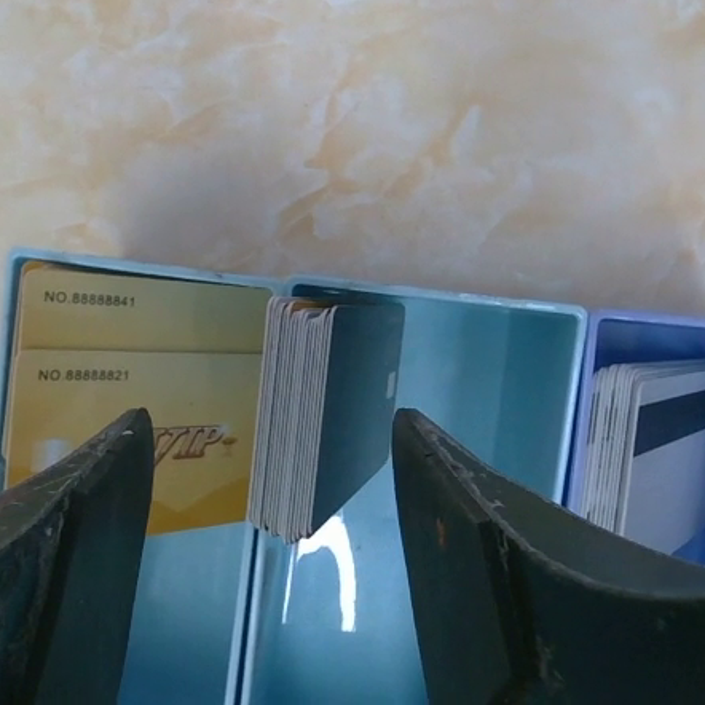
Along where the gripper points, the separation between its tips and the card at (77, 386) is 1.0 in.
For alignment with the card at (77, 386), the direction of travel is left.
